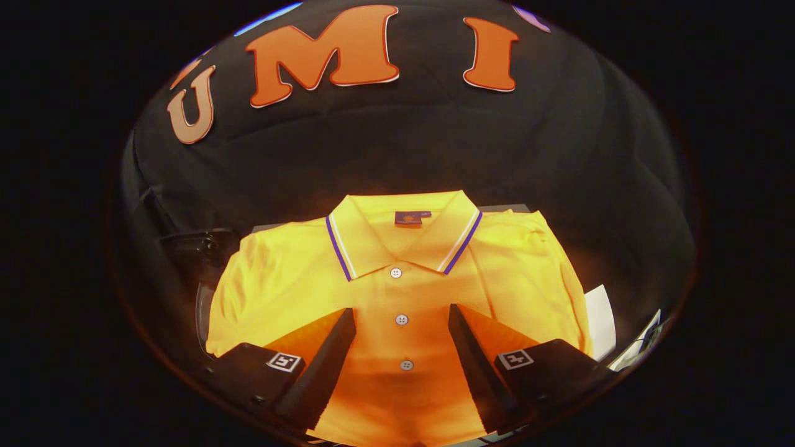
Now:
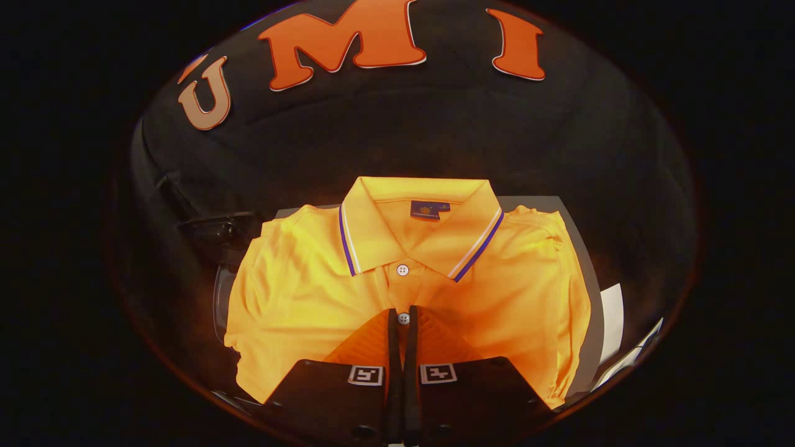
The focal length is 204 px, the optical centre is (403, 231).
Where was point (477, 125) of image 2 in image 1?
[448, 139]
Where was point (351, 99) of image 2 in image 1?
[327, 116]
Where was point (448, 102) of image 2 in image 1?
[420, 118]
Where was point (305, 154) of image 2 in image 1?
[282, 173]
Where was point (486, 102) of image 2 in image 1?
[456, 116]
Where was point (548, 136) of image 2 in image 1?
[519, 145]
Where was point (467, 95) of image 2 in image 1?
[439, 110]
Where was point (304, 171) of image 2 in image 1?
[281, 190]
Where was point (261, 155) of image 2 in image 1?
[240, 173]
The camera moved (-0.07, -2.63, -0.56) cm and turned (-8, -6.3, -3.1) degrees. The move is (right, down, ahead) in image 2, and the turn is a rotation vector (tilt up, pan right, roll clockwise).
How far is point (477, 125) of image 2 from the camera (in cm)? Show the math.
Same point in image 1: (448, 139)
Lens distortion: too large to triangulate
Depth ≈ 42.0 cm
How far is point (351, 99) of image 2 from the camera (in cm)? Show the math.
Same point in image 1: (327, 116)
Lens distortion: too large to triangulate
Depth ≈ 35.4 cm
